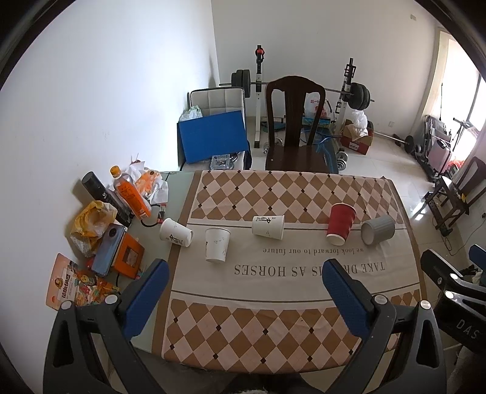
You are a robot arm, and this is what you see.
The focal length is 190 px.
the blue board located at (206,137)/the grey cup located at (377,230) closer to camera ... the grey cup
the white paper cup located at (216,235) end-to-end length ... 9.8 centimeters
